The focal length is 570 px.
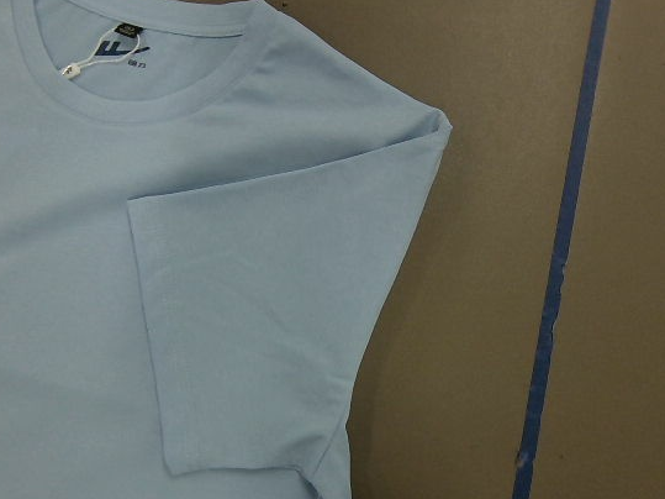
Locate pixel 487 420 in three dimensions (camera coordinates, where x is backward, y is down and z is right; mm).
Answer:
(-356, 108, 98)

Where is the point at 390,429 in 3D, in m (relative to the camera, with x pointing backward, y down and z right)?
(-0.359, 0.114, 0.037)

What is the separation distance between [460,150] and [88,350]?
27.8 centimetres

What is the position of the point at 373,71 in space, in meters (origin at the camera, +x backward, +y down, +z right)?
(-0.392, -0.122, 0.028)

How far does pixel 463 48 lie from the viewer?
0.390m

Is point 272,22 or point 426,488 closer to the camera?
point 426,488

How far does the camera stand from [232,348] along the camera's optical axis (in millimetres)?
366

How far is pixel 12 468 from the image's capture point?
366 millimetres

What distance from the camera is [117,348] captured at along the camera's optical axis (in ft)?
1.220

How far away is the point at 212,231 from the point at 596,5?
11.90 inches

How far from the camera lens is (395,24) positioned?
1.298 feet

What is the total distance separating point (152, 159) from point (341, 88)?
0.448 feet

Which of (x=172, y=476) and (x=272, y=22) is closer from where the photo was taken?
(x=172, y=476)

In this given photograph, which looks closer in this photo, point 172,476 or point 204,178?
point 172,476

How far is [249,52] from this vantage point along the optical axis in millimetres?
396

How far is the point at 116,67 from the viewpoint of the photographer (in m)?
0.403

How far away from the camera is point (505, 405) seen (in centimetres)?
35.6

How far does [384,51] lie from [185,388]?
260 mm

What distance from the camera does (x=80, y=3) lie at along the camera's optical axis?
16.13 inches

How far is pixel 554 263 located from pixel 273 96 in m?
0.217

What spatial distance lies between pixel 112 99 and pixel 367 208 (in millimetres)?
192
